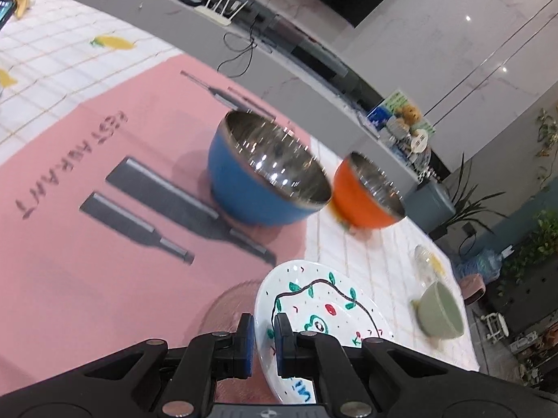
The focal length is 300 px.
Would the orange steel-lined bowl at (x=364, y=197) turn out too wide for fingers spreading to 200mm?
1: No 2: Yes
1
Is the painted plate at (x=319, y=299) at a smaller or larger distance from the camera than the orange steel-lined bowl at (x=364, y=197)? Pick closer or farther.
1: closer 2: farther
1
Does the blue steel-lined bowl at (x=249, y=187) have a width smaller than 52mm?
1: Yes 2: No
2
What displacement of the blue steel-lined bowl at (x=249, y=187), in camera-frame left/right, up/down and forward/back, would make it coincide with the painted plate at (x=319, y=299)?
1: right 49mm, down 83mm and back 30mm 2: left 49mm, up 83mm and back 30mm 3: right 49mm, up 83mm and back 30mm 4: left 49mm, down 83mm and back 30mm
1
